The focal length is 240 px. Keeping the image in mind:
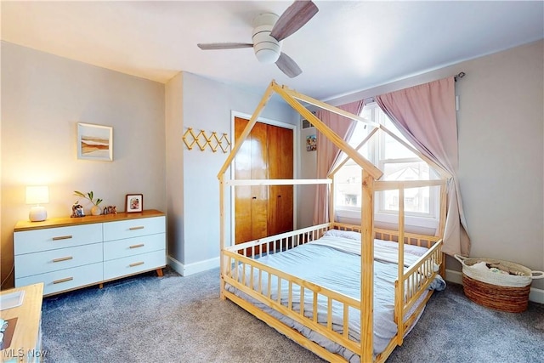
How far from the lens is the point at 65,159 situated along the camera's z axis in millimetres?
2578

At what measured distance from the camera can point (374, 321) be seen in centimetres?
147

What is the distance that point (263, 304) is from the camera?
74.9 inches

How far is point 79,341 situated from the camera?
1.69 metres

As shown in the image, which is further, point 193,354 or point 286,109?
point 286,109

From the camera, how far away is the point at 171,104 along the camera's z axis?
123 inches

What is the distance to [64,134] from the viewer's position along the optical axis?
2568 millimetres

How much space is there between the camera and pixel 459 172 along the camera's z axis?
259 centimetres

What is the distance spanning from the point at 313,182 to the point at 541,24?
235cm

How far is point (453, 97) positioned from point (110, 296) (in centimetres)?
411

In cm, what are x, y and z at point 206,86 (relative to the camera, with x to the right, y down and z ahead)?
(-84, -123, 306)

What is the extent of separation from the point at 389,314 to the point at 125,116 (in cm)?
340

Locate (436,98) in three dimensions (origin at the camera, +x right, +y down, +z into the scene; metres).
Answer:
(1.85, -0.94, 2.66)

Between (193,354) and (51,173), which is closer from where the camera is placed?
(193,354)

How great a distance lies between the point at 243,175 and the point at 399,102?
226cm

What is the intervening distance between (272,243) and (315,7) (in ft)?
10.8

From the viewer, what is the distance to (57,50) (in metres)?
2.40

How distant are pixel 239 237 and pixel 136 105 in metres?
2.22

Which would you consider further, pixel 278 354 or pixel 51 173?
pixel 51 173

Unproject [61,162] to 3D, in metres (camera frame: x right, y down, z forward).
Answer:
(-2.27, -0.20, 2.56)

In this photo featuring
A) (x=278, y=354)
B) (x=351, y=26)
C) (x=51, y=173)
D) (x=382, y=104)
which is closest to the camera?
(x=278, y=354)

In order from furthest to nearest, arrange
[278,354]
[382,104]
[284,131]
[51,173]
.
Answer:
[284,131], [382,104], [51,173], [278,354]

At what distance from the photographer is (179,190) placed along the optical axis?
297 centimetres
